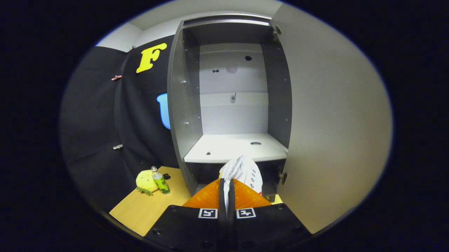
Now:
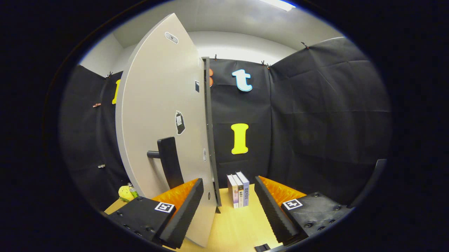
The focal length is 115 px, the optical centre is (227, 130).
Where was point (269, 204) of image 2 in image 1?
on the gripper
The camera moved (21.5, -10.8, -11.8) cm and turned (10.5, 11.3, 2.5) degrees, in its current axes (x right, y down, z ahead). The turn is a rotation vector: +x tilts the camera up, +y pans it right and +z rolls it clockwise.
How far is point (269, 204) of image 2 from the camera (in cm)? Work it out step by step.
Same point in image 1: it moves with the camera, so can't triangulate
Depth by eye ≈ 8.0 cm
